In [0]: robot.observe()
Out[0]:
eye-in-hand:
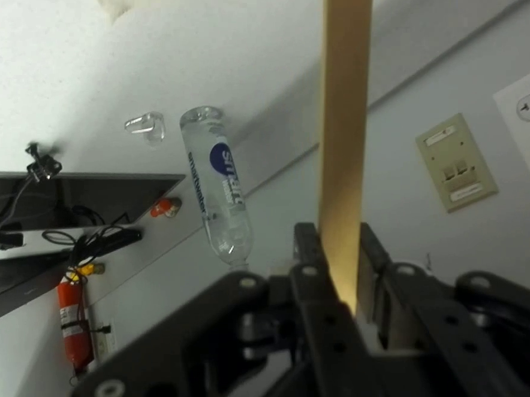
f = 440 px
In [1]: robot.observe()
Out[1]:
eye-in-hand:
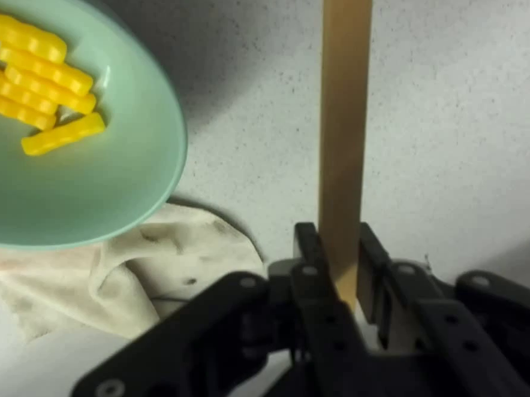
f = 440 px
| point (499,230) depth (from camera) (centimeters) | 51.6 |
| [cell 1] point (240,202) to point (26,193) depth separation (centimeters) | 12.1 |
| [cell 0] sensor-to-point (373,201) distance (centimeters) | 68.4 |
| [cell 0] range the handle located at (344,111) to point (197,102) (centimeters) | 62.6 |
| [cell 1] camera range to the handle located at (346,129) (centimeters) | 13.9 |
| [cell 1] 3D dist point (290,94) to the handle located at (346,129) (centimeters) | 20.2 |
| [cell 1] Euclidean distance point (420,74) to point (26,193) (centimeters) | 30.2 |
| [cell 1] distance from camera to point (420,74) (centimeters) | 34.7 |
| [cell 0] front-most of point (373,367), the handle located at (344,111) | point (373,367) |
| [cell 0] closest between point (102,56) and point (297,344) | point (297,344) |
